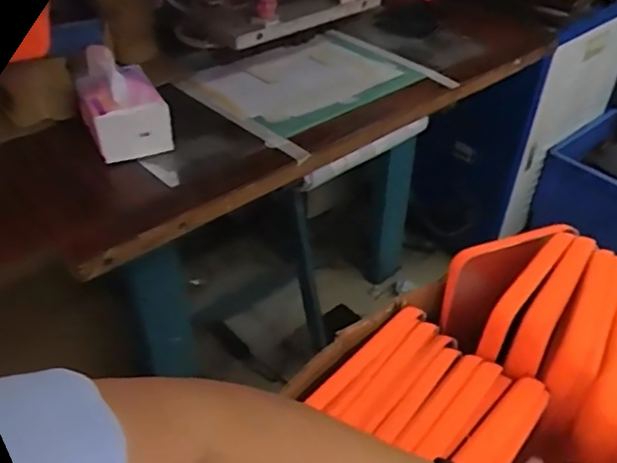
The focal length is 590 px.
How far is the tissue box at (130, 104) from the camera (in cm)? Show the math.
Opposite edges: (106, 46), (107, 164)
Actual size ≈ 15.6 cm
Size in pixels = √((107 - 106)² + (164 - 46)²) = 118 px
Distance = focal length · actual size / size in pixels = 590 · 15.6 / 118 = 78.0 cm
